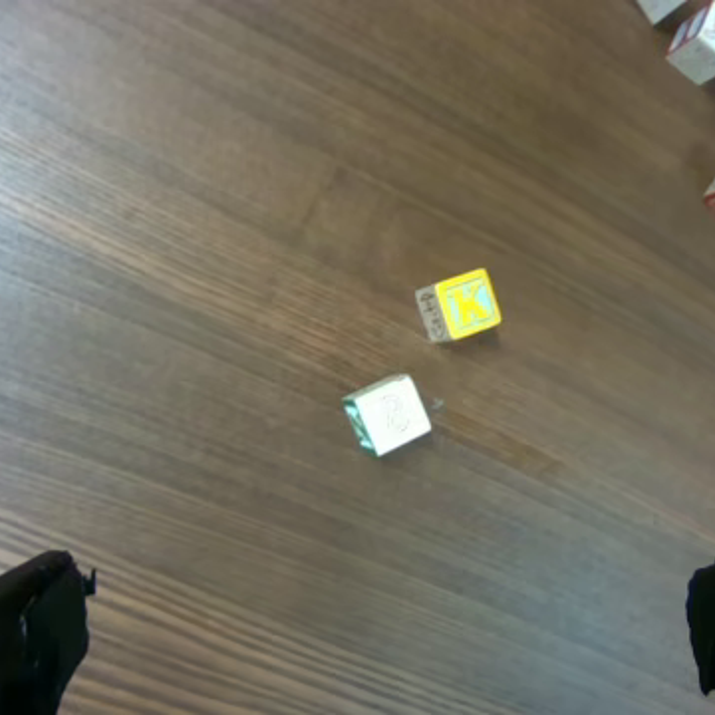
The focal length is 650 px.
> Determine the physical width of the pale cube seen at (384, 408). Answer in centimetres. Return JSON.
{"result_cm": 3.4}
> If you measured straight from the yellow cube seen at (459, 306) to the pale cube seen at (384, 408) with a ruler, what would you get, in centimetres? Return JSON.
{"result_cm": 6.4}
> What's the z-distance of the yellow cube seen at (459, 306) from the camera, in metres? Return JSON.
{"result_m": 0.322}
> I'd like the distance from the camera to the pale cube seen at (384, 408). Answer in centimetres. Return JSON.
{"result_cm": 30.7}
